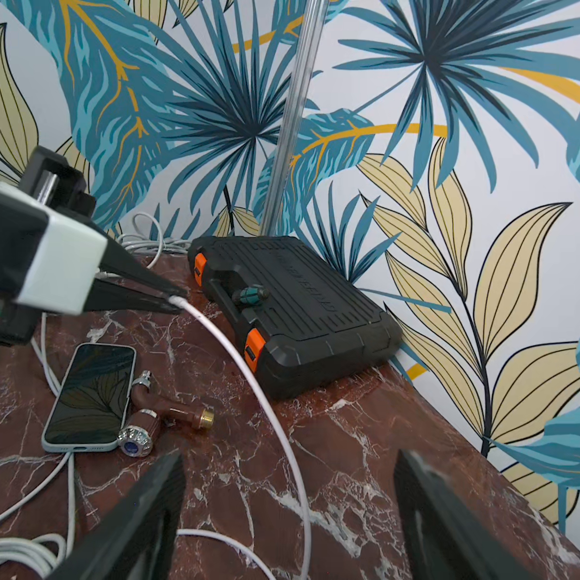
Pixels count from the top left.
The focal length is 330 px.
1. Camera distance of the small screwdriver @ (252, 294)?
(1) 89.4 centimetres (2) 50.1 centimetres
2
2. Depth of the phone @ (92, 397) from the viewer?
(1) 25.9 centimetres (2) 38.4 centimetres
2
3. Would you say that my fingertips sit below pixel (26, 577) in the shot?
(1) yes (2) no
2
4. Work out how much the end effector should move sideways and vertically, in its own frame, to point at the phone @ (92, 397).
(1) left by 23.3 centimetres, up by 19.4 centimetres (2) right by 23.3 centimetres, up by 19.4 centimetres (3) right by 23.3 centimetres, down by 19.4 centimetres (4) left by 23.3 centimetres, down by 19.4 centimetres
4
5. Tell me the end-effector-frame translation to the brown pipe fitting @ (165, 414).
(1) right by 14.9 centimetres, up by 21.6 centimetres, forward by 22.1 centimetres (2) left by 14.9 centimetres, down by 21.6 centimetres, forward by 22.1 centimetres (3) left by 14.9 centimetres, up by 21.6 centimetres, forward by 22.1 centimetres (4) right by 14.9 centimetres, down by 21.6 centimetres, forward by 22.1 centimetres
2
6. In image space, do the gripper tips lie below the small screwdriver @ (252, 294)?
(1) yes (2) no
1
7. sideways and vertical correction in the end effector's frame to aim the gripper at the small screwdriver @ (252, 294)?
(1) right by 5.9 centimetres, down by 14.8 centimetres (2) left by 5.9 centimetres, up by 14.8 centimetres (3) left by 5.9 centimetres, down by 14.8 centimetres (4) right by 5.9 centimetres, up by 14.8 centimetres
3
